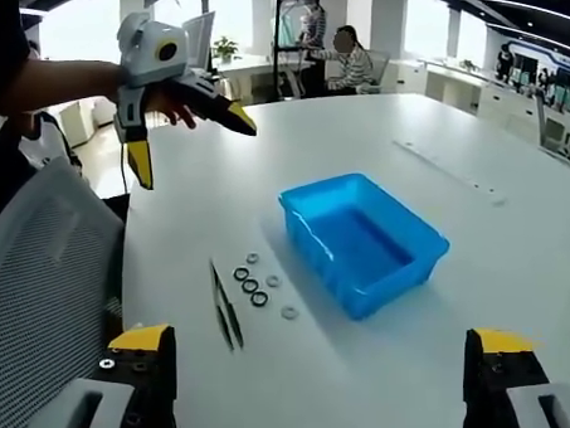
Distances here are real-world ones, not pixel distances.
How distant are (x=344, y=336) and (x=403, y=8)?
16.592ft

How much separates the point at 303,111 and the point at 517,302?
736mm

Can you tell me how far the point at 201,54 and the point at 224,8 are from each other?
3251 mm

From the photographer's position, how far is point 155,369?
0.072 m

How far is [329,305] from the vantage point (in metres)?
0.248

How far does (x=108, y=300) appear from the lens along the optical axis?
0.267m

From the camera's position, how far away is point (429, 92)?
8.764 feet

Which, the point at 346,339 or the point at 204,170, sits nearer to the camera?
the point at 346,339

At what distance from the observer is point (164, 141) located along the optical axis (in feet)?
2.101

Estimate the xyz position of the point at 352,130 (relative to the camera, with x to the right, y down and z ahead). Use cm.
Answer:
(16.7, -21.2, 63.2)

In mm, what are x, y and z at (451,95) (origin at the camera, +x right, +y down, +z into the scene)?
(2041, -1524, 2628)

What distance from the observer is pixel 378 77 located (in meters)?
2.166

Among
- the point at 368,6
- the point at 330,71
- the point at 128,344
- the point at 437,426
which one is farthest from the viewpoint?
the point at 368,6

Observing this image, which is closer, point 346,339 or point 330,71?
point 346,339

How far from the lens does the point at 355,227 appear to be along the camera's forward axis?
1.096 feet

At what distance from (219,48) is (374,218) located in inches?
128.08

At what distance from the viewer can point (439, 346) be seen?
19.4cm

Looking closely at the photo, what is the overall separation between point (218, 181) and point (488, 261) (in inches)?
17.14

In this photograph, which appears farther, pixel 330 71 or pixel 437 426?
pixel 330 71

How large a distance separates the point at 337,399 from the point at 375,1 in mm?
4687

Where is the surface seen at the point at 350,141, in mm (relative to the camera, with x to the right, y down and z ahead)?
(145, -164, 571)

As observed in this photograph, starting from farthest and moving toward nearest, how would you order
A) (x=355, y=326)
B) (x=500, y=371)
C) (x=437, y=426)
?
1. (x=355, y=326)
2. (x=437, y=426)
3. (x=500, y=371)

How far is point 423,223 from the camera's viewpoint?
0.257 metres
